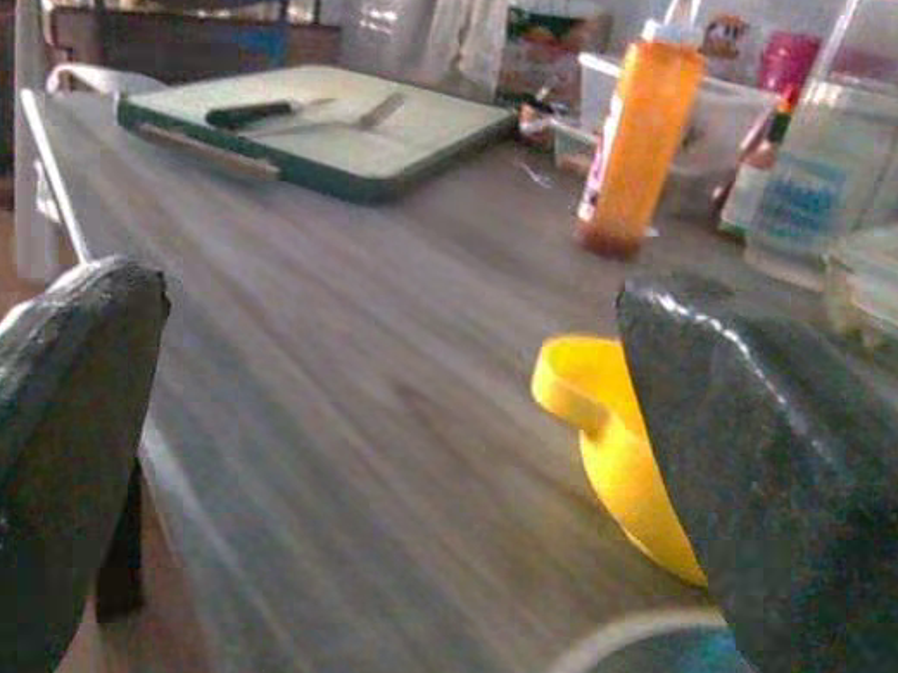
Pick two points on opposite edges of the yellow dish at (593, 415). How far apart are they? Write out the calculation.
True size ≈ 7.6 cm
Opposite edges: (565, 336), (641, 549)
Apparent size = √((641 − 565)² + (549 − 336)²) = 226 px
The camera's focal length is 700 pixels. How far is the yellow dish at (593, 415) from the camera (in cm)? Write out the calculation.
Distance = focal length × true size / apparent size = 700 × 7.6 / 226 = 23.5 cm
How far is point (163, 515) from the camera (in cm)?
23.8
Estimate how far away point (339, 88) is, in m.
0.799
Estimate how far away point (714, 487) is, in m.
0.077
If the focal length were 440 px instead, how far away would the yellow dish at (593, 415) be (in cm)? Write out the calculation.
Distance = focal length × true size / apparent size = 440 × 7.6 / 226 = 14.8 cm
